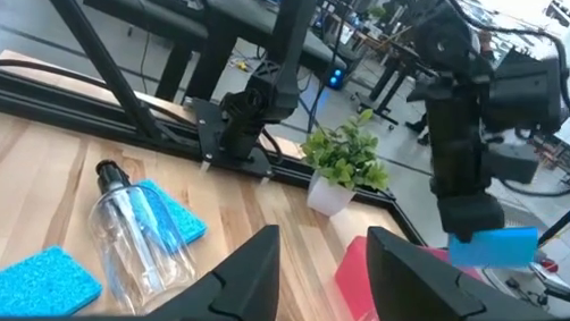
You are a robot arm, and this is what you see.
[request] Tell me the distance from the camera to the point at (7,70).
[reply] Approx. 514 millimeters
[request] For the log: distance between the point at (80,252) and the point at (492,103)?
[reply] Approx. 450 millimeters
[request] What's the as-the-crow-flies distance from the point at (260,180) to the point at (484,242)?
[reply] Approx. 346 millimeters
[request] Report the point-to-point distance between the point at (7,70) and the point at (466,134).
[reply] Approx. 601 millimeters
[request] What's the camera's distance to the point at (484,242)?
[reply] Approx. 418 millimeters
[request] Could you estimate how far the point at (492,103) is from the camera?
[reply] Approx. 396 millimeters
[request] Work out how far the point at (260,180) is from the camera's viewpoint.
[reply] Approx. 626 millimeters
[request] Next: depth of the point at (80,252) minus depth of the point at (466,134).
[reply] Approx. -59 millimeters
